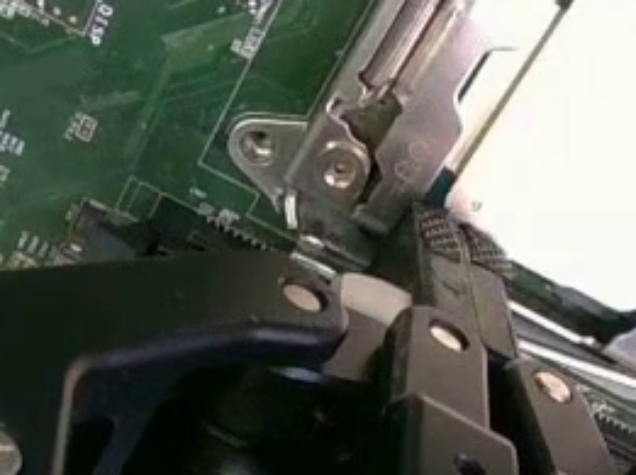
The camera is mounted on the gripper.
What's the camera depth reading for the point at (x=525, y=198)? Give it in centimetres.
14.7
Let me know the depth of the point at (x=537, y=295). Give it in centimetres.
16.0
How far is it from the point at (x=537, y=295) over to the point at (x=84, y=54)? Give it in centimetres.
8.1
